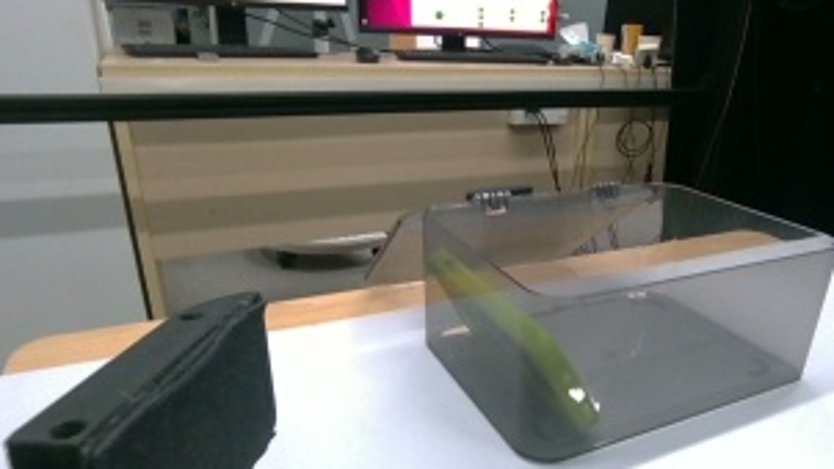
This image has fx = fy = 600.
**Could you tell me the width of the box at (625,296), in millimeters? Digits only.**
258

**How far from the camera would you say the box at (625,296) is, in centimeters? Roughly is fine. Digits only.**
30

